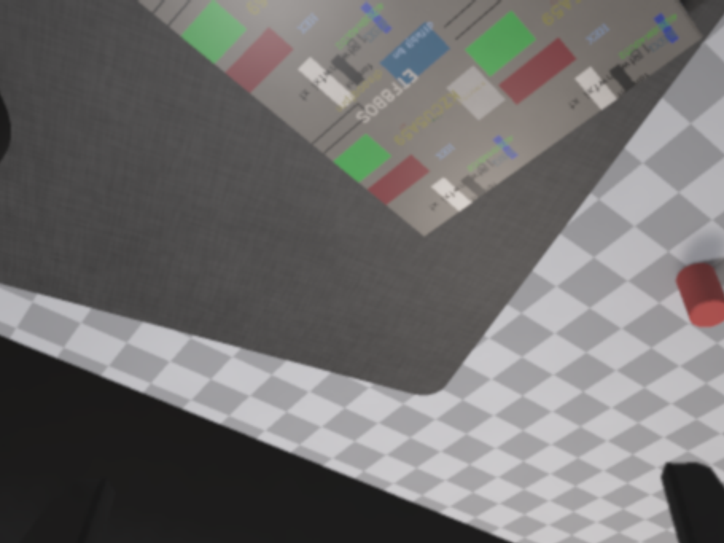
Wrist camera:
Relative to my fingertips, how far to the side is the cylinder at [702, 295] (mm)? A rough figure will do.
Looks like 167 millimetres to the right.
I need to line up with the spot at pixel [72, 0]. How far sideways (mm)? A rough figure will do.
146 millimetres to the left, roughly.
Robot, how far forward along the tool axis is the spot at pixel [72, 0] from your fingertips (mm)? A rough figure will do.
252 millimetres.
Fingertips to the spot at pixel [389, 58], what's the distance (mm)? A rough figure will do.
Looks like 229 millimetres.
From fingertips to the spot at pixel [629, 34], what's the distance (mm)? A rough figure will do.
246 millimetres, roughly.
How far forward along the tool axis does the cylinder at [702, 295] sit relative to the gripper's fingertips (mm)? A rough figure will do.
224 millimetres in the pointing direction.
